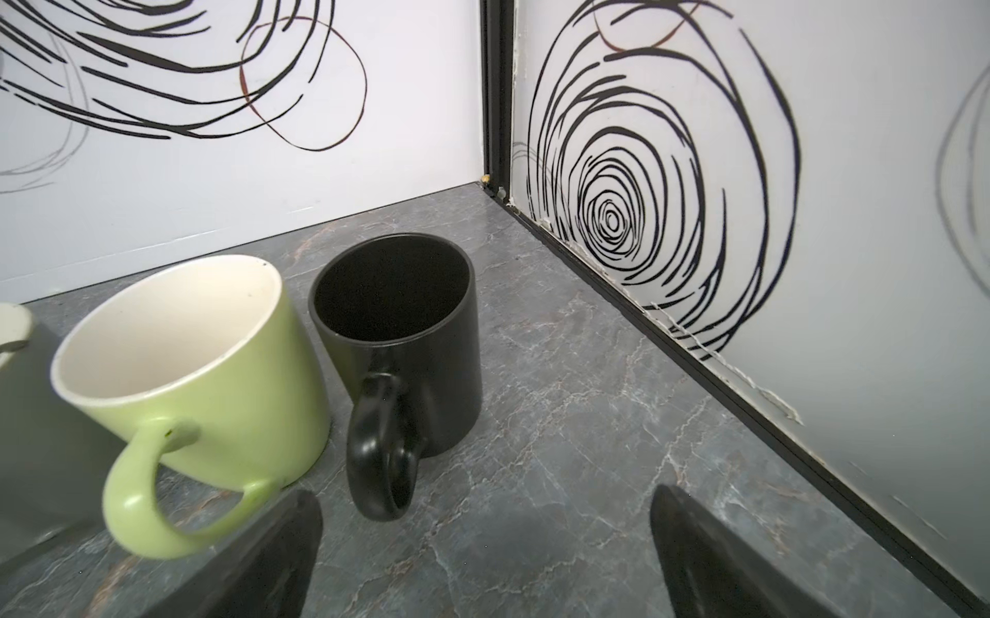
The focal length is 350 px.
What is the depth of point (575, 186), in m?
0.387
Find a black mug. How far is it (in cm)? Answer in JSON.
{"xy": [393, 299], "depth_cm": 21.0}
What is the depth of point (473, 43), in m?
0.407
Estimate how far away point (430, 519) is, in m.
0.183
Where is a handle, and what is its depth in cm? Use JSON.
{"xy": [386, 445], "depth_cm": 13.5}
